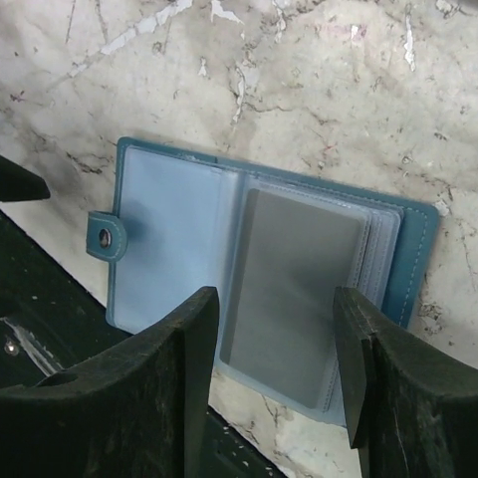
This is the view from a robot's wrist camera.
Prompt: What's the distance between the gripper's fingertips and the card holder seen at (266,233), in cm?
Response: 4 cm

